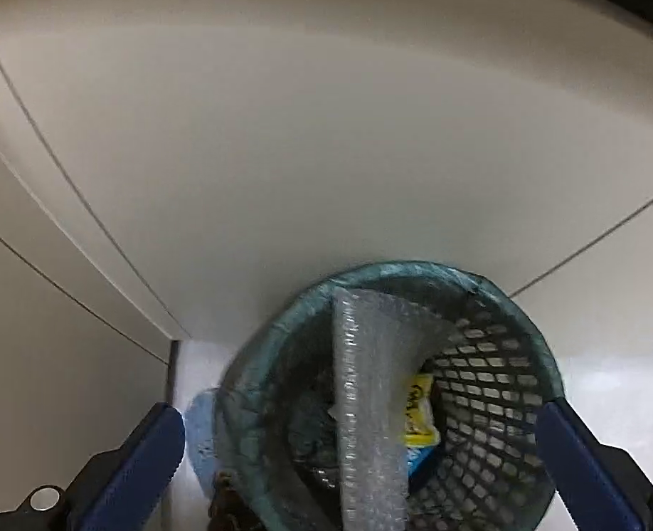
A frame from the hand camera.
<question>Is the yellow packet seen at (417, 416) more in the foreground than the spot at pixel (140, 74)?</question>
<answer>No.</answer>
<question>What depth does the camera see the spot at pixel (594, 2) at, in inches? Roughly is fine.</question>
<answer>5 in.</answer>
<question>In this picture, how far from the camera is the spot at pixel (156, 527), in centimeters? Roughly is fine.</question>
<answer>60 cm.</answer>
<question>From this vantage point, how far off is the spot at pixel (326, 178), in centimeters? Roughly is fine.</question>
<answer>26 cm.</answer>
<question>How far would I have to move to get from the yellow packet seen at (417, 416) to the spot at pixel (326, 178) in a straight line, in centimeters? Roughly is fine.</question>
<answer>35 cm.</answer>
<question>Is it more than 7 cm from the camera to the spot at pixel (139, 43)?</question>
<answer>Yes.</answer>
